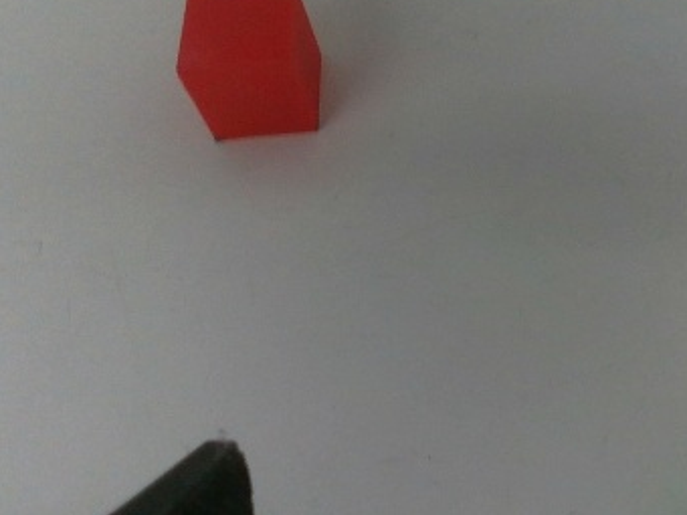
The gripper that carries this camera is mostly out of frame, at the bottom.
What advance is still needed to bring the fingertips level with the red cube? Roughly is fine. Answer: 12 inches
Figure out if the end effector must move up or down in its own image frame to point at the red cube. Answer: Up
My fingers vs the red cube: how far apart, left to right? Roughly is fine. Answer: 4 inches to the left
